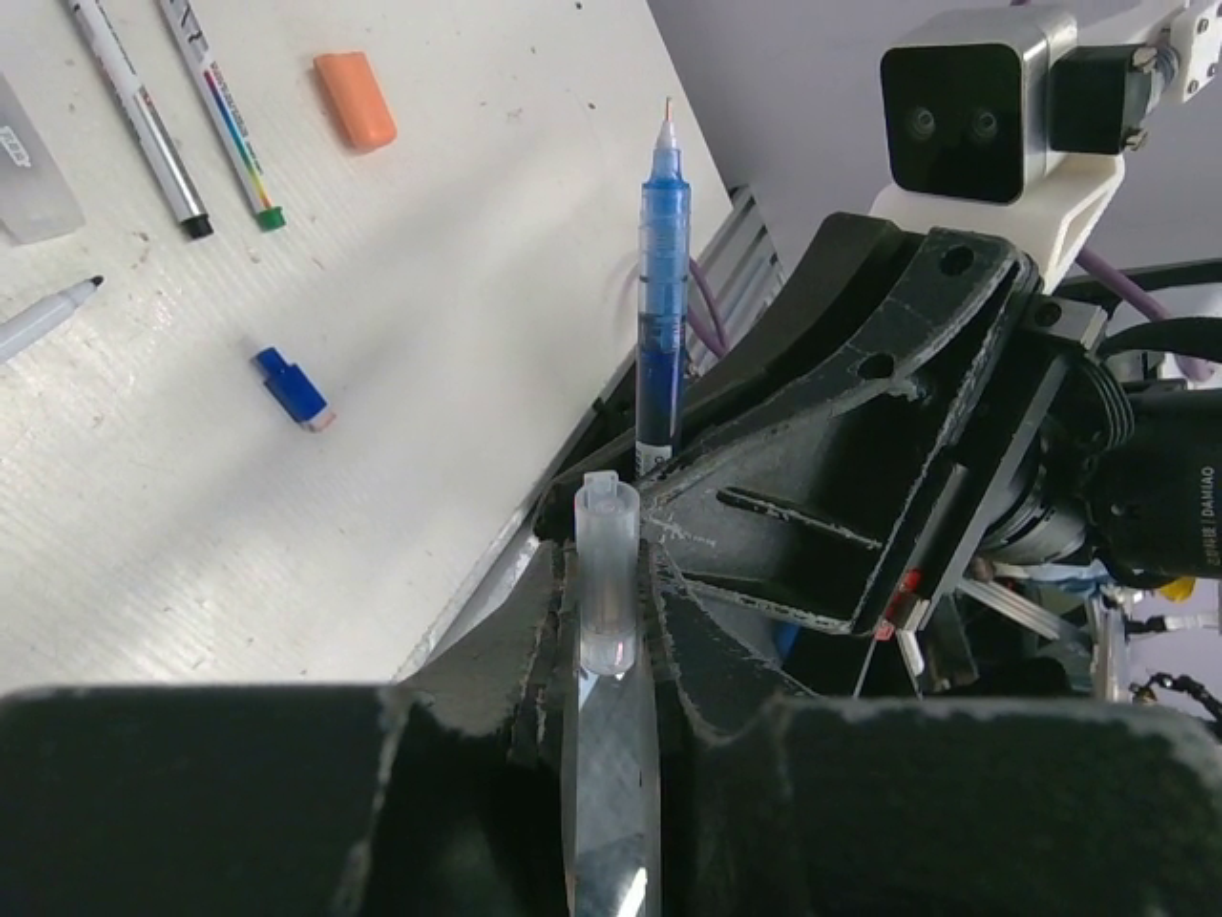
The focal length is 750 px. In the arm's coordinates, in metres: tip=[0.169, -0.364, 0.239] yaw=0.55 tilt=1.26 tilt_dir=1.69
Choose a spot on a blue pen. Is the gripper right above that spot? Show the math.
Blue pen: at (663, 195)
Going straight down, the gripper lands at: (161, 569)
Offset right in the image ≈ -0.014 m (measured in the arm's xy plane; from this camera angle, the point appears right of the landing spot)
Offset up in the image ≈ 0.064 m
Image right, in the arm's axes = (cos(yaw), sin(yaw)) = (cos(0.55), sin(0.55)) = (0.853, 0.523)
Image up, in the arm's axes = (-sin(yaw), cos(yaw)) = (-0.523, 0.853)
Move = offset right × image right + offset up × image up = -0.014 × (0.853, 0.523) + 0.064 × (-0.523, 0.853) = (-0.045, 0.047) m
Goal = tip + move = (0.169, -0.364) + (-0.045, 0.047) = (0.124, -0.317) m
Length of the move = √((-0.045)² + 0.047²) = 0.065 m
Lined up (within 0.02 m)? 0.065 ≥ 0.02, so no
